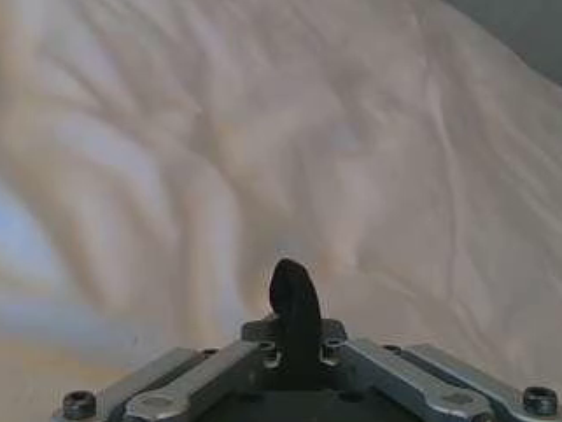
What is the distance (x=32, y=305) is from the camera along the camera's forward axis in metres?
0.211

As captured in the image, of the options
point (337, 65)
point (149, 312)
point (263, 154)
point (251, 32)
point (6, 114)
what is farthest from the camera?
point (337, 65)

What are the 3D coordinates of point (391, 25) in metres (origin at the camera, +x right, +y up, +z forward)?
(0.130, 0.220, 0.811)

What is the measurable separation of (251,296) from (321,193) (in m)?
0.128

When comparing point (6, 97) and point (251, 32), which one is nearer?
point (6, 97)

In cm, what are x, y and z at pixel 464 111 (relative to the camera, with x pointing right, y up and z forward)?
(18.4, 10.1, 69.8)

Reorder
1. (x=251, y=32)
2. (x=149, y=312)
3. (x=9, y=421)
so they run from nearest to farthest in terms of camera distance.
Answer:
(x=9, y=421), (x=149, y=312), (x=251, y=32)

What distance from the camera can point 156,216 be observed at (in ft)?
0.881

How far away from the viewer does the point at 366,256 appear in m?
0.359

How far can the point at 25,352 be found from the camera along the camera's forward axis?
19.7 cm

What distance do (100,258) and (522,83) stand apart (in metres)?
0.973

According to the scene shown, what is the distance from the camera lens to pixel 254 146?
0.382 meters

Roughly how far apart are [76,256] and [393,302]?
16.1 centimetres

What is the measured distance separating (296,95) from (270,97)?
0.100 ft

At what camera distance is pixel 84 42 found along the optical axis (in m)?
0.353

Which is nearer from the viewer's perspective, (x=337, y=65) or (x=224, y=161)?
(x=224, y=161)

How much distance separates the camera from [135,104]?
34.0cm

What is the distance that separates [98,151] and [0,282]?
0.288 ft

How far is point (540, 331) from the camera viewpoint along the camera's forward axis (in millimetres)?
410

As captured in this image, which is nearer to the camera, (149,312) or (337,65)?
(149,312)

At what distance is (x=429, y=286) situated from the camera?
37.2 cm

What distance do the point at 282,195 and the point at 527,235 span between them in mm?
238

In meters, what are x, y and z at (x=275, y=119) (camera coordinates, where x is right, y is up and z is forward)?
(-0.003, 0.056, 0.420)
